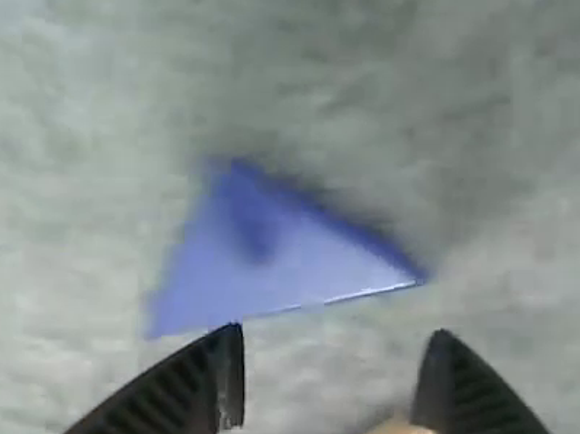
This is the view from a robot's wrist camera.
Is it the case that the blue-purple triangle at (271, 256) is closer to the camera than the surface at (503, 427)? No.
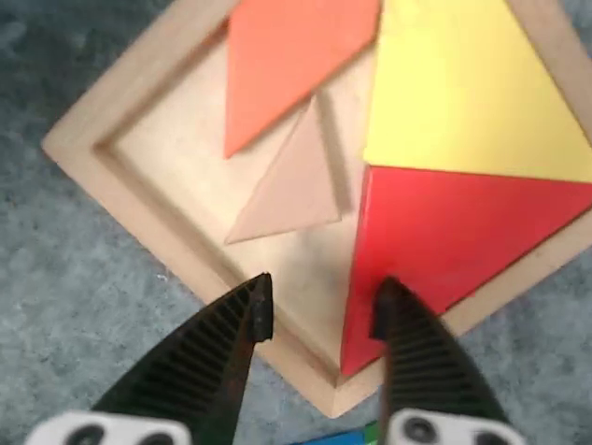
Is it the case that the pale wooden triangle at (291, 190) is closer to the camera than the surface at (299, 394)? Yes.
